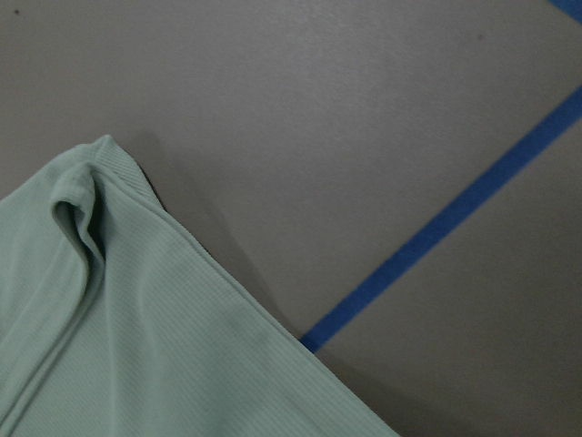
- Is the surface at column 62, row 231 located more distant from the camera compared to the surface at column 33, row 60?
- No
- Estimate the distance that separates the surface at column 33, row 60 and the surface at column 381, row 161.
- 10.4 in
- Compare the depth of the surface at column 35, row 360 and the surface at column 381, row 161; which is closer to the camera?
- The surface at column 381, row 161
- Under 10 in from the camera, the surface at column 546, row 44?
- Yes
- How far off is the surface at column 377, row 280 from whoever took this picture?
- 7.9 in
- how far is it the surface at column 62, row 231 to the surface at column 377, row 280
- 7.5 in
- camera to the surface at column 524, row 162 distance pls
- 7.2 in
